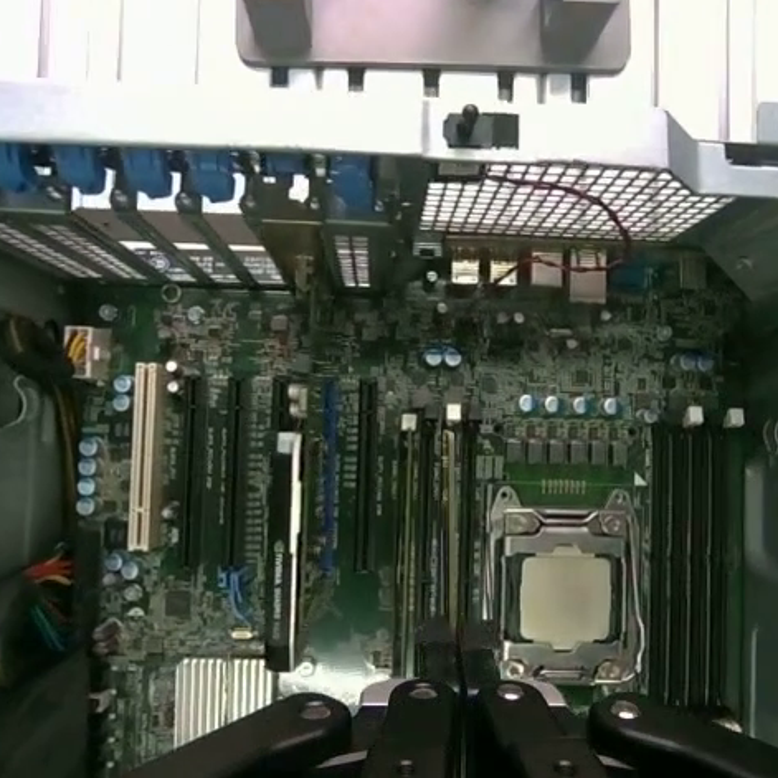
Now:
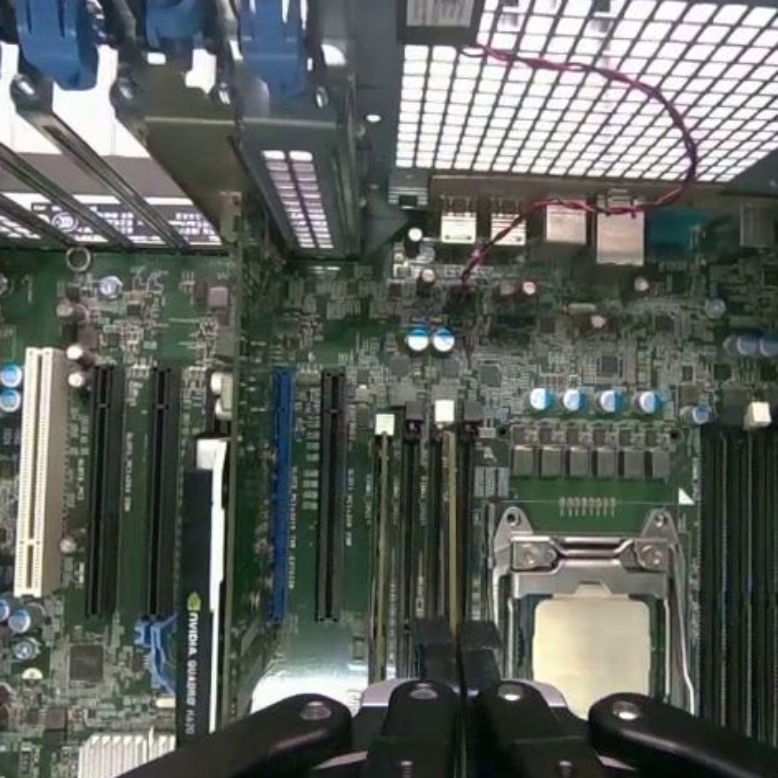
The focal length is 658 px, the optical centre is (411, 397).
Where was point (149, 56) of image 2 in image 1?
[264, 178]
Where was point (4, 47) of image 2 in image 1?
[173, 175]
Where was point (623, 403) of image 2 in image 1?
[591, 407]
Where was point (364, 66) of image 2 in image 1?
[406, 186]
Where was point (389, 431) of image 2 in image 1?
[412, 428]
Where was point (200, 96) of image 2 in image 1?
[298, 205]
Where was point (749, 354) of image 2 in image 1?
[689, 369]
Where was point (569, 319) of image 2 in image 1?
[550, 341]
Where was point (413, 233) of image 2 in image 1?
[430, 275]
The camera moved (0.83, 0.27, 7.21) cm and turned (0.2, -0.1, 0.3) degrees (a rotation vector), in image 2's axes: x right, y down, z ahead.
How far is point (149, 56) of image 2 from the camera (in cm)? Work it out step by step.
Same point in image 1: (264, 178)
Lens distortion: small
With the camera's turn undone = (264, 178) rotated by (-0.2, 0.1, -0.3) degrees = (264, 181)
Disparity in y = 181 - 56 = 125 px
Pixels from centre = 181 - 397 = -216 px
Depth = (focal length * move down - pixels from centre * move ahead) / disparity = (658 * 0.27 - (-216) * 7.21) / 125 = (177.66 - (-1557.36)) / 125 = 1735.02 / 125 = 13.9 cm
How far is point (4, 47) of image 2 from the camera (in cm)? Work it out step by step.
Same point in image 1: (173, 175)
Lens distortion: small
With the camera's turn undone = (173, 175) rotated by (-0.2, 0.1, -0.3) degrees = (173, 179)
Disparity in x = 173 - 4 = 169 px
Pixels from centre = 173 - 411 = -238 px
Depth = (focal length * move right - pixels from centre * move ahead) / disparity = (658 * 0.83 - (-238) * 7.21) / 169 = (546.14 - (-1715.98)) / 169 = 2262.12 / 169 = 13.4 cm
